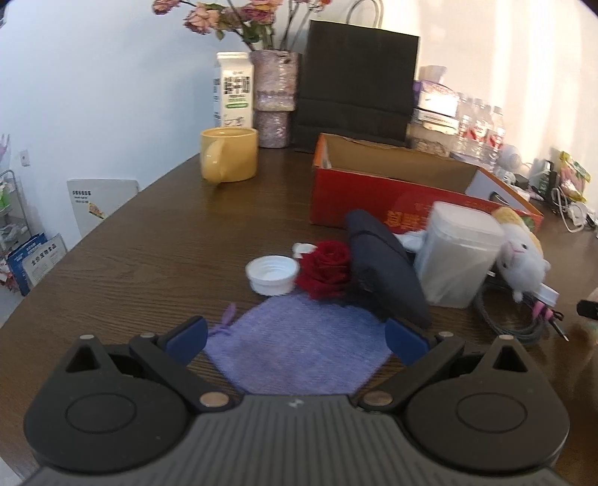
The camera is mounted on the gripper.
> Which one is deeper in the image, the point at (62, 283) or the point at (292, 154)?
The point at (292, 154).
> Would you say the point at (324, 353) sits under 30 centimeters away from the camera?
Yes.
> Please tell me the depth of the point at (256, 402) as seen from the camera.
About 5.8 centimeters.
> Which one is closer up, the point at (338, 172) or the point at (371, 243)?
The point at (371, 243).
